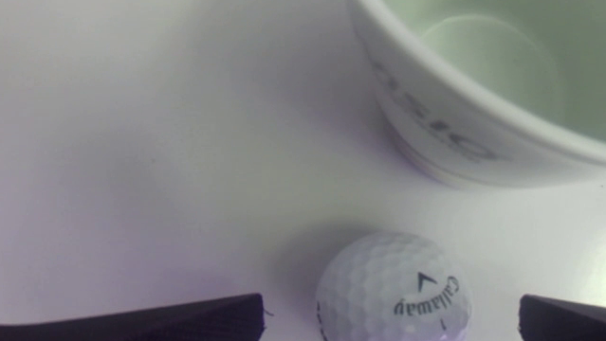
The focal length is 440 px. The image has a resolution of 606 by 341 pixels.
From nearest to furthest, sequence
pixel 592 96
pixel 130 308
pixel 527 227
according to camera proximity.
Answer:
pixel 592 96 < pixel 527 227 < pixel 130 308

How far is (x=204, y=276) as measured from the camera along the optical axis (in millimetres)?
147

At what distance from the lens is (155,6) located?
0.169 meters

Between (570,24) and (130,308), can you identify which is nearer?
(570,24)

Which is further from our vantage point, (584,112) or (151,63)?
(151,63)

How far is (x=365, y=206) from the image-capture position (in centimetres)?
14.0

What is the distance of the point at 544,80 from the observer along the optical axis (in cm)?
13.1

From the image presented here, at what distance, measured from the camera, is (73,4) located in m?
0.181

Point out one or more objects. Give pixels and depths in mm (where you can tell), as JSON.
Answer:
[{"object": "white cup", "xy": [432, 123]}, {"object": "table", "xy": [43, 111], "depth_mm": 174}, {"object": "white golf ball", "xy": [388, 297], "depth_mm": 94}]

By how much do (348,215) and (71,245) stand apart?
0.115 meters

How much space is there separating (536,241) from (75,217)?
0.575 ft

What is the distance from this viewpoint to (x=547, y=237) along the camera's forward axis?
126 mm

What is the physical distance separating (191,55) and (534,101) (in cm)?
12.7

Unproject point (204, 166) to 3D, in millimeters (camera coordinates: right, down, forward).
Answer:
(-35, -2, 153)

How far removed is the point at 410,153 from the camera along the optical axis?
12.8 centimetres

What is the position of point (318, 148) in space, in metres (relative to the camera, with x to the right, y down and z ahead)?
(0.005, -0.007, 0.145)

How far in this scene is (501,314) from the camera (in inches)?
4.95

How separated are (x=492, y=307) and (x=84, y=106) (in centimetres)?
17.6
